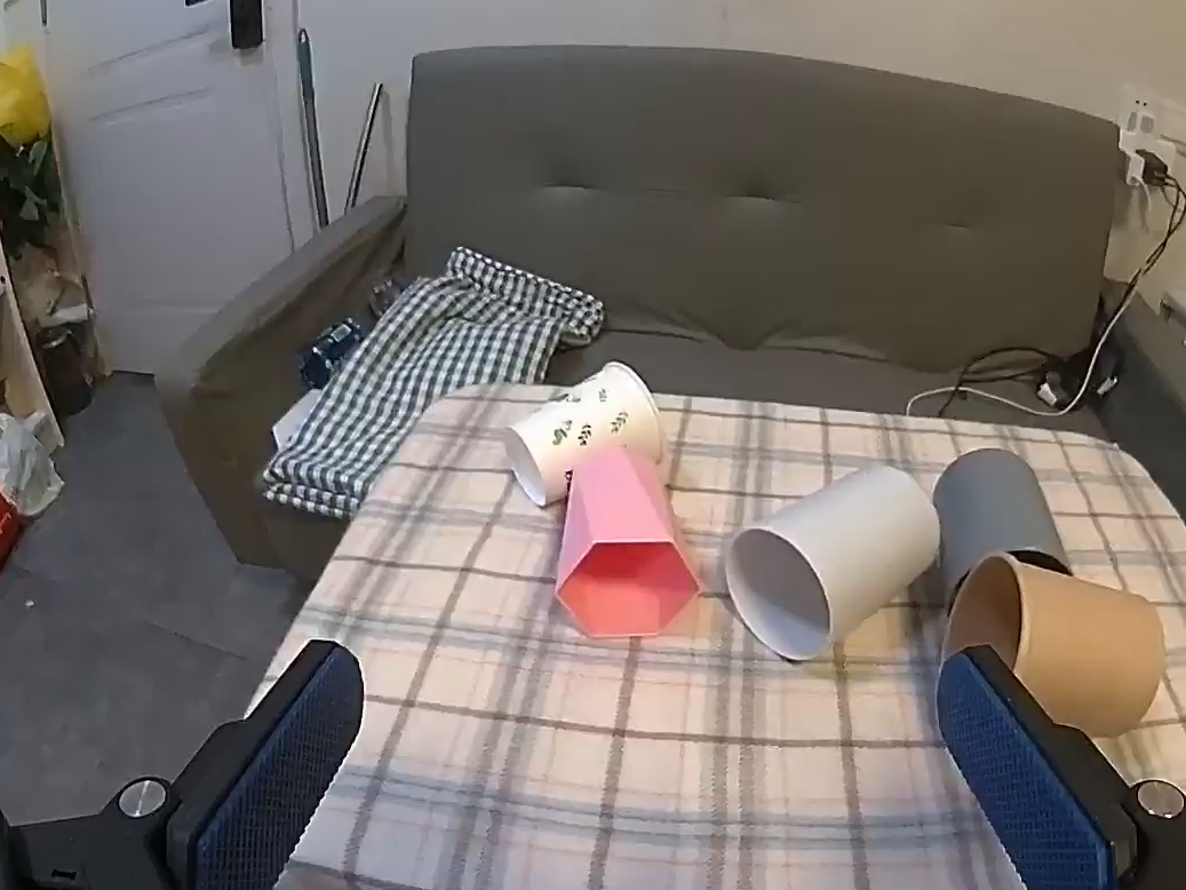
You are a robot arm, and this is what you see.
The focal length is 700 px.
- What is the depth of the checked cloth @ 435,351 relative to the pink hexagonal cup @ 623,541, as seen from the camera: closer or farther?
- farther
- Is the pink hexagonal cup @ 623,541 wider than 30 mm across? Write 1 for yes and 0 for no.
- 1
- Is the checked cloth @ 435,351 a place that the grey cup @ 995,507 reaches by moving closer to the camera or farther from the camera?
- farther
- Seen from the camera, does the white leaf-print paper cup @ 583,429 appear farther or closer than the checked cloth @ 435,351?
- closer
